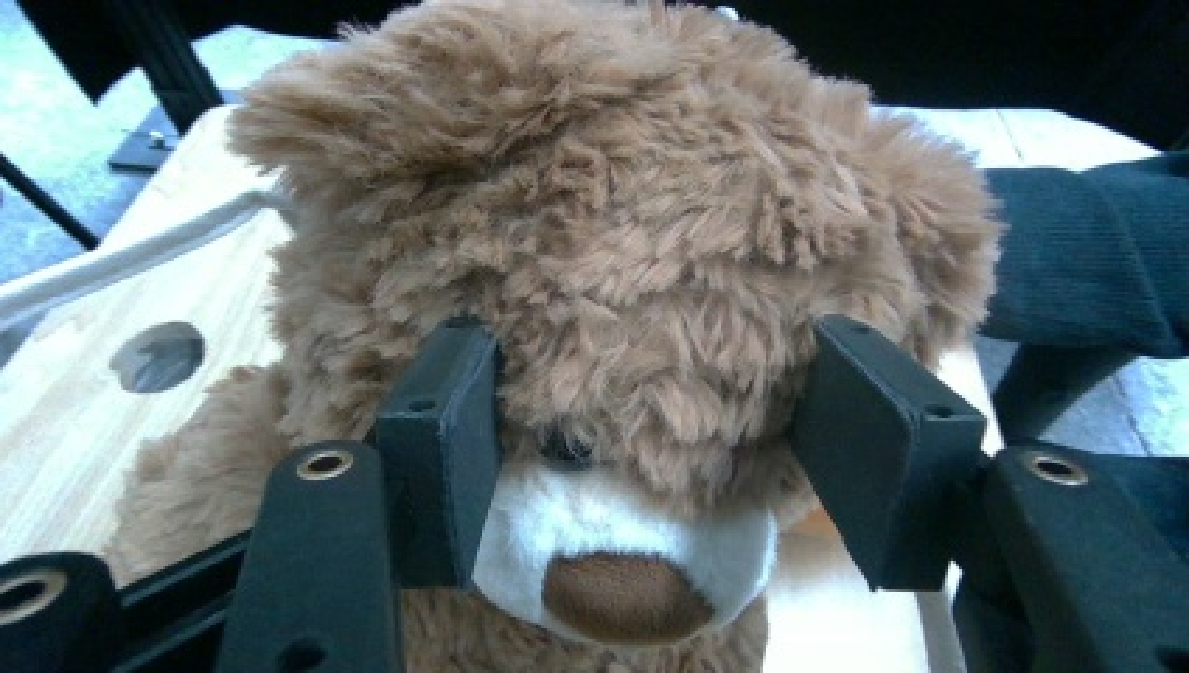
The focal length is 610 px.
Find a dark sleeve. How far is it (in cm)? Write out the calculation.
Location: (1095, 259)
Endpoints: (1085, 172), (1085, 346)
Span in the image = 346 − 172 = 174 px
Physical span ≈ 10.8 cm
Distance = focal length × physical span ÷ span in the image = 610 × 10.8 ÷ 174 = 37.9 cm
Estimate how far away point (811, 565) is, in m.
0.312
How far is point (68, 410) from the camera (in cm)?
34.5
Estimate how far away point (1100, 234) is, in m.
0.359
